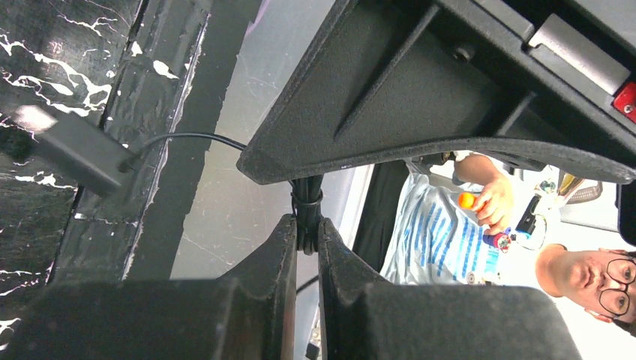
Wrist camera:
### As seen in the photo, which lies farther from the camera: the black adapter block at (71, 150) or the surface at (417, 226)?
The surface at (417, 226).

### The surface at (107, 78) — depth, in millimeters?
300 mm.

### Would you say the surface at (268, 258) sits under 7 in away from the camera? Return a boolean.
True

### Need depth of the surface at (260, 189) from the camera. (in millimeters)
491 mm.

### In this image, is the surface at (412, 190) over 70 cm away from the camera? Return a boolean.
True

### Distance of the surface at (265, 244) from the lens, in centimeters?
10.4 cm.

